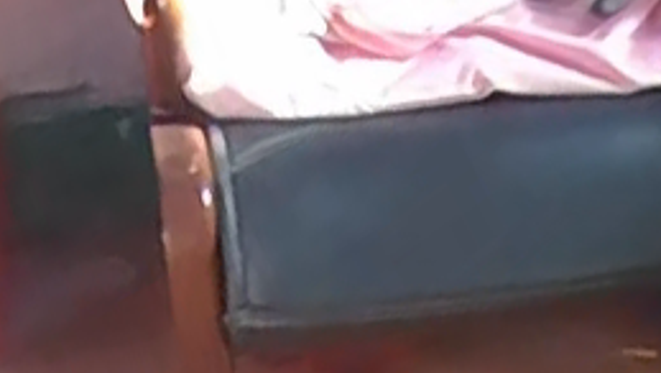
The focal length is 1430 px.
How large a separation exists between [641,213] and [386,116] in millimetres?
230

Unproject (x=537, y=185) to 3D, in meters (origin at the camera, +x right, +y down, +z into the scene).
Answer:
(0.174, -0.001, 1.221)

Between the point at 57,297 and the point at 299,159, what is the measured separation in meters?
0.649

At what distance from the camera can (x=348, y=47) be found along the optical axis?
1.317 m

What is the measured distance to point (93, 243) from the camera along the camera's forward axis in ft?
6.018

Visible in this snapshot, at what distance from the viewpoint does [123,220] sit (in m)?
1.880

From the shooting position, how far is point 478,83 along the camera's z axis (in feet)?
4.151

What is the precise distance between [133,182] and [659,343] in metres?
0.707

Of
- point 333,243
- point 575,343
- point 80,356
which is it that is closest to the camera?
point 333,243

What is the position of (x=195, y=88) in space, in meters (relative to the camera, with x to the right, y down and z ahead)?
(-0.120, -0.087, 1.259)

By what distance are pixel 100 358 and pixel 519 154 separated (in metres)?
0.790

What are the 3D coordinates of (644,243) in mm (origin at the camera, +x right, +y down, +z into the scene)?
(265, 48, 1231)

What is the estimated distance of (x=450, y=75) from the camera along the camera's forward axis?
127.2cm

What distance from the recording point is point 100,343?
182.7 centimetres

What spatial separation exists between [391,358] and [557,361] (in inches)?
7.55

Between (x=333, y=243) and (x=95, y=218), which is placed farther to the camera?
(x=95, y=218)

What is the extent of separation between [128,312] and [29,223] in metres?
0.209

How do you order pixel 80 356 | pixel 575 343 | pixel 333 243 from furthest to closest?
pixel 80 356 → pixel 575 343 → pixel 333 243

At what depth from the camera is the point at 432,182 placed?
3.980 ft

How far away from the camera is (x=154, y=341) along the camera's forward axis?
1.888 m

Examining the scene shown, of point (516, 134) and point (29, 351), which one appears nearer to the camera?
point (516, 134)

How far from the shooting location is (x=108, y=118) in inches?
73.39

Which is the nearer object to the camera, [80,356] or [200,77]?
[200,77]
